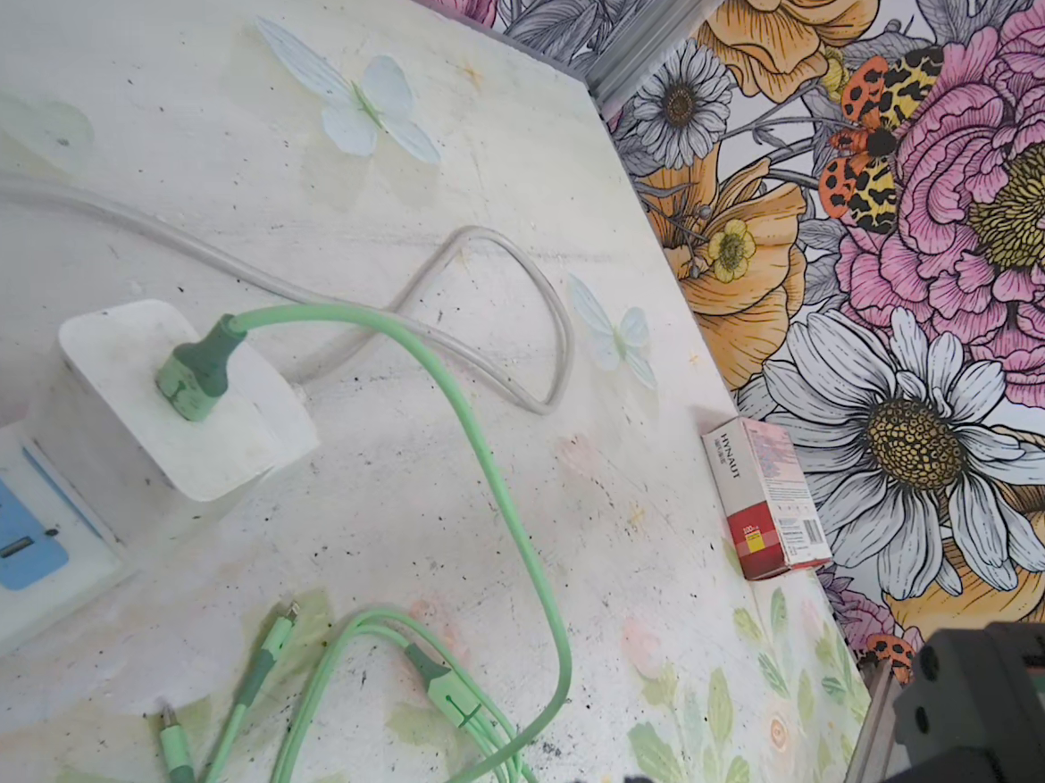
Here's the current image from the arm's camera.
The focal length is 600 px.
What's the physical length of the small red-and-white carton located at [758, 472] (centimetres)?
13
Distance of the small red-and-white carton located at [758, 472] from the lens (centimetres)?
53
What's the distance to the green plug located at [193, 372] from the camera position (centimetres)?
16
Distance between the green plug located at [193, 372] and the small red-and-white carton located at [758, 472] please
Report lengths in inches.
17
